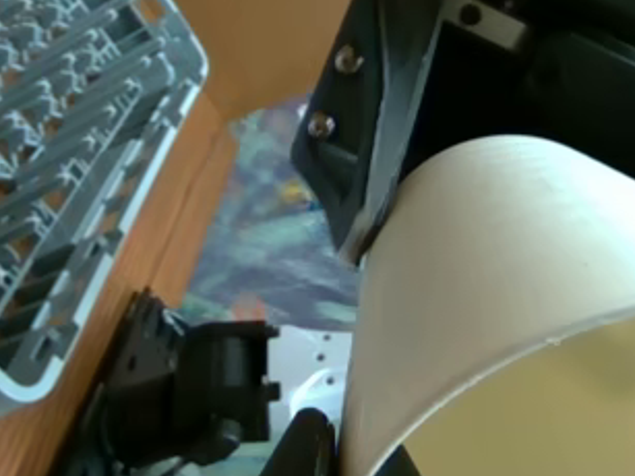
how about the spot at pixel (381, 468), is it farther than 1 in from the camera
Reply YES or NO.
YES
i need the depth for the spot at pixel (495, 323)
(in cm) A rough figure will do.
7
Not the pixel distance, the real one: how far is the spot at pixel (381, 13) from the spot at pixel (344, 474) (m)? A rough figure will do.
0.11
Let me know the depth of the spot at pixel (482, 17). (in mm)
179
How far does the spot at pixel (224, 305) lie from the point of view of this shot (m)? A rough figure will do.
1.22
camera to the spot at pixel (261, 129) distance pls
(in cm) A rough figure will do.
100
